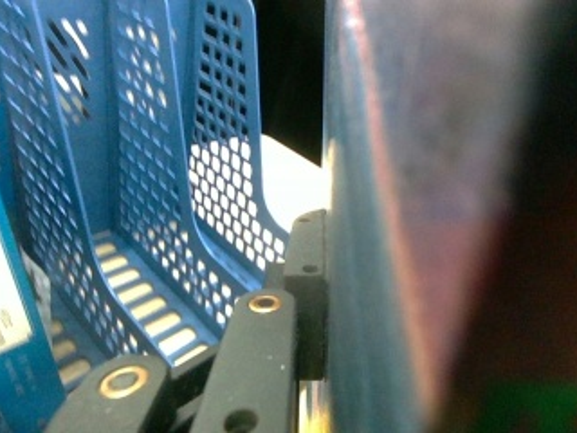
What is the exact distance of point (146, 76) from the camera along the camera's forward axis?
0.325 metres

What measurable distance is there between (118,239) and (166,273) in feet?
0.284

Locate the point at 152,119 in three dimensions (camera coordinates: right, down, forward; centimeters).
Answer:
(-11.4, -8.1, 33.9)

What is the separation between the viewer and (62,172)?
0.905 ft

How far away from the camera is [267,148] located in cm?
74.4

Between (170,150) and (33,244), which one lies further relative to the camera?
(33,244)

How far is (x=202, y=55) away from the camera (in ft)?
1.304

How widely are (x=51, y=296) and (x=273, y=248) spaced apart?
0.204m

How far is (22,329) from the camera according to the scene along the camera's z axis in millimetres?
199

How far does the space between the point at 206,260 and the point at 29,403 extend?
0.499ft

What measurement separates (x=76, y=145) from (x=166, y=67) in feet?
0.456

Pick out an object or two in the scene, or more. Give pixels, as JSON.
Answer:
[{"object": "red book", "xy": [478, 224]}]

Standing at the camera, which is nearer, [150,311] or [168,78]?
[168,78]

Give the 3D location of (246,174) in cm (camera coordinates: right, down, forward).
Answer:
(-4.3, -4.4, 41.0)

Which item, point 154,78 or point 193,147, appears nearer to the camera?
point 154,78

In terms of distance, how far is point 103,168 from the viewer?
1.343 ft

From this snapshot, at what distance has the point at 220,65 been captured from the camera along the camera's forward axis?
15.17 inches

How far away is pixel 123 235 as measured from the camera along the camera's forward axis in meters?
0.442
